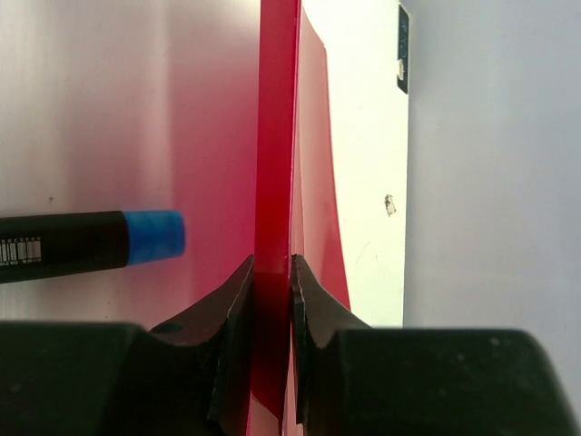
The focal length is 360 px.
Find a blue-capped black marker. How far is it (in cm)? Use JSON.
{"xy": [43, 245], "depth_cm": 14.4}
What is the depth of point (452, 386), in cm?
3.1
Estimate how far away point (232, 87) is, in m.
0.240
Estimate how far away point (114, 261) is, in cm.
16.6
